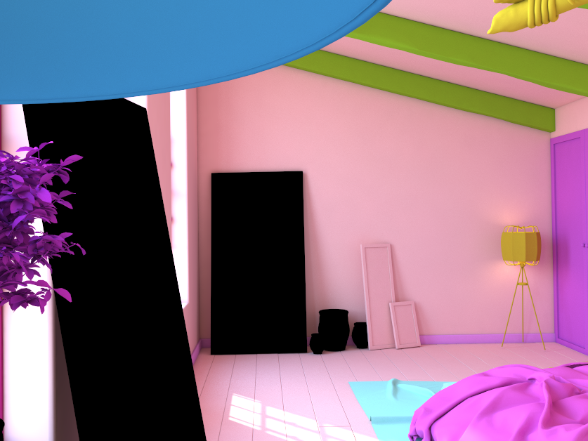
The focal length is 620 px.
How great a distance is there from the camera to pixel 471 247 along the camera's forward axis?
799cm

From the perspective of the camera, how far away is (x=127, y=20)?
17.5 inches

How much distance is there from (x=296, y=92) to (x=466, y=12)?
9.04 ft

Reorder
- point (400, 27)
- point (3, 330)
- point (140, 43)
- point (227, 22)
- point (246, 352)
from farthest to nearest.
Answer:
point (246, 352) → point (400, 27) → point (3, 330) → point (140, 43) → point (227, 22)

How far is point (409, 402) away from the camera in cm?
546

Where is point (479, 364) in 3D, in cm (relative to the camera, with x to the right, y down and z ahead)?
(199, 155, 683)

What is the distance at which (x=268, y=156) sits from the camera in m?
7.87

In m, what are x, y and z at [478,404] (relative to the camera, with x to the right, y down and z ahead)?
(1.25, 1.25, 4.33)

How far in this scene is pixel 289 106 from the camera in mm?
7876

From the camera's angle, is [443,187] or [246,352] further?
[443,187]

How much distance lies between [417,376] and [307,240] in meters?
2.30

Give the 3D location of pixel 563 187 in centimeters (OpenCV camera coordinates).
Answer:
(330, -41, 776)

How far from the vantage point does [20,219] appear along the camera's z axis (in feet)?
3.00

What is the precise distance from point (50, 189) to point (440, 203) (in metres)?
6.43

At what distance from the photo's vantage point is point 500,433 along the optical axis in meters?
3.84

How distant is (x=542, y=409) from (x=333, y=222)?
4236 mm

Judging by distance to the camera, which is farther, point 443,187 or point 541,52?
point 443,187

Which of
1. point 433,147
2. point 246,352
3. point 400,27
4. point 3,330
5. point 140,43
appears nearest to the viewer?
point 140,43

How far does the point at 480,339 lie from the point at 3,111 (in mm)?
6849

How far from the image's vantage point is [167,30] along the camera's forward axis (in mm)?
430

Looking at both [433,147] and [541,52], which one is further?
[433,147]

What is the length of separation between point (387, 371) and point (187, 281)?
2.33 m

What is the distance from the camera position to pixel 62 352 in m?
2.52
